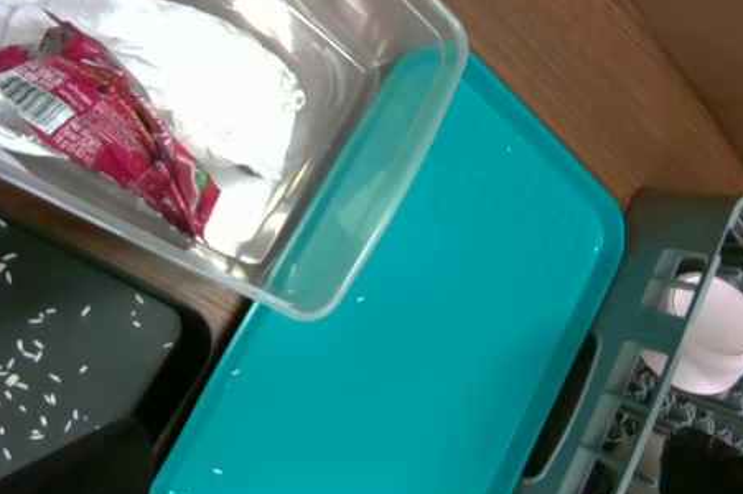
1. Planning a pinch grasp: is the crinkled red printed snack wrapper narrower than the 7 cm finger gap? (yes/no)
yes
